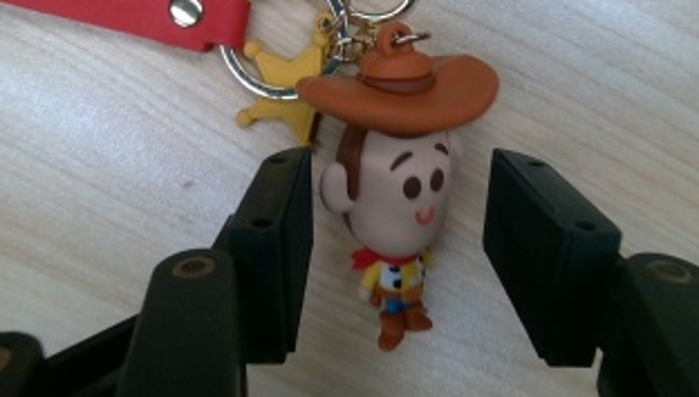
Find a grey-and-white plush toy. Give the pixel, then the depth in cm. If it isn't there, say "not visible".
not visible
From where the camera sits, does the spot at (594, 90) lie nearer than the cowboy keychain @ (395, 180)? Write 1 for yes and 0 for no. If it isn't there, say "not visible".
0
What distance is the spot at (343, 364) from the camera at (cm)?
13.6 centimetres
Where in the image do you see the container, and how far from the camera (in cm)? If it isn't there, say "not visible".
not visible
Depth of the spot at (77, 182) from the viewer (cm)?
12.4 centimetres
